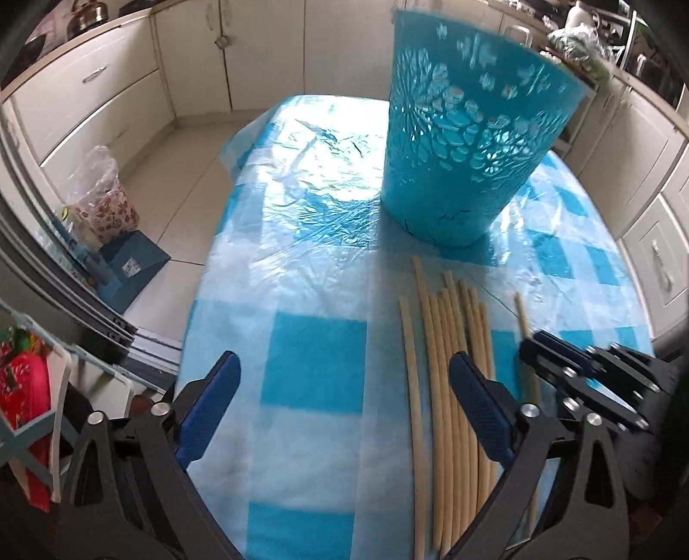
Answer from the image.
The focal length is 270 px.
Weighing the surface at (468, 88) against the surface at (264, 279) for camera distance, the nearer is the surface at (468, 88).
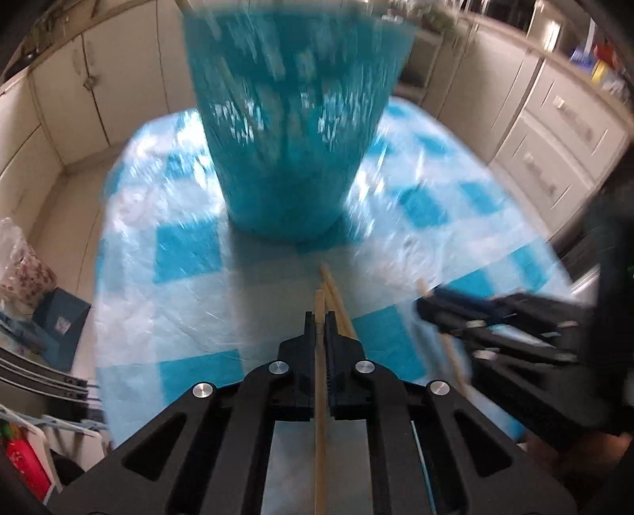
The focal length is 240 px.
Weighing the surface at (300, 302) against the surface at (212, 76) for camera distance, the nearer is the surface at (212, 76).
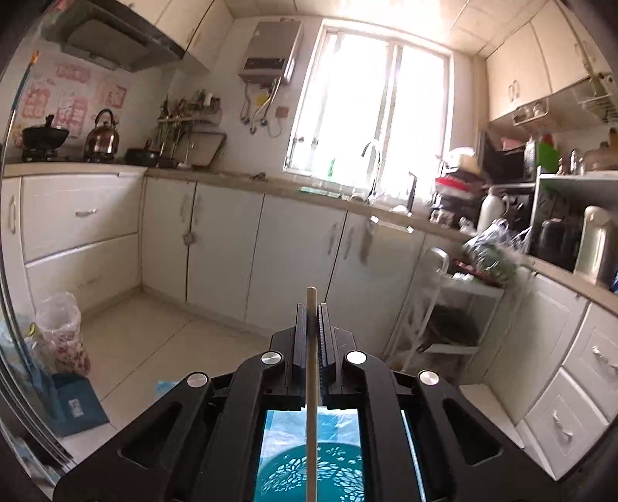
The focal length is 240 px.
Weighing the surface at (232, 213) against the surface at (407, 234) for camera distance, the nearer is the surface at (407, 234).
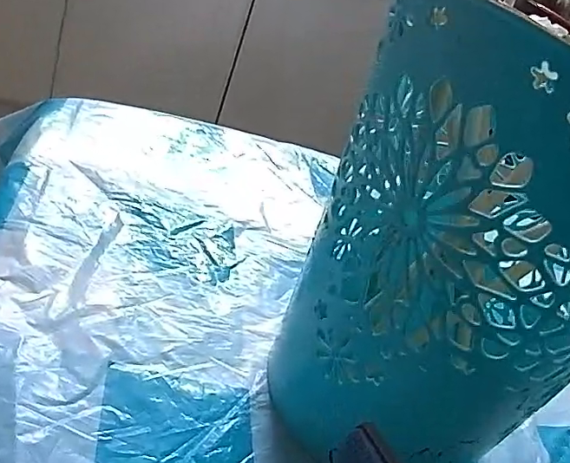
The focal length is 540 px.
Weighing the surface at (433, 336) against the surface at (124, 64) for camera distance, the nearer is the surface at (433, 336).
